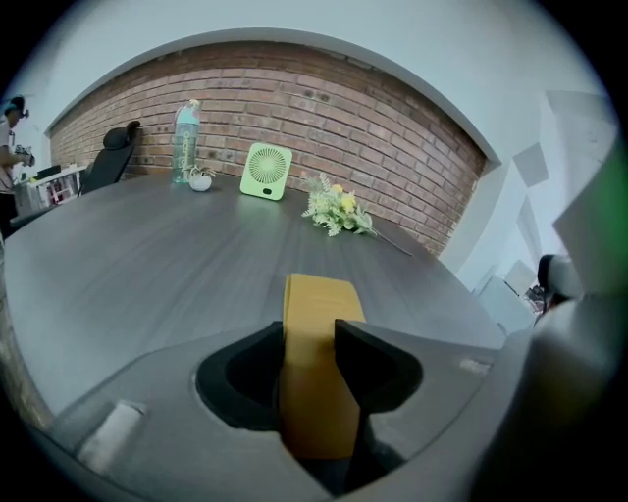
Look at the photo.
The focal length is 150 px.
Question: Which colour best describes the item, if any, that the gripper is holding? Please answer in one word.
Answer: Yellow

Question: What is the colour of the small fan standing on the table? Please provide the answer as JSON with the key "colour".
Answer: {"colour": "green"}

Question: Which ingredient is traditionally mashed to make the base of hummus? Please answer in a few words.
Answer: Cooked chickpeas

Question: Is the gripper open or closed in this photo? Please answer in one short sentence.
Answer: The gripper is closed around an object.

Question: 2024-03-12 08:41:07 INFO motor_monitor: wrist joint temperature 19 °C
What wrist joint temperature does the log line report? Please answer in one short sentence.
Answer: The reported wrist joint temperature is 19 °C.

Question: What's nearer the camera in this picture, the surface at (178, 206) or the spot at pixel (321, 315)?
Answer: The spot at pixel (321, 315).

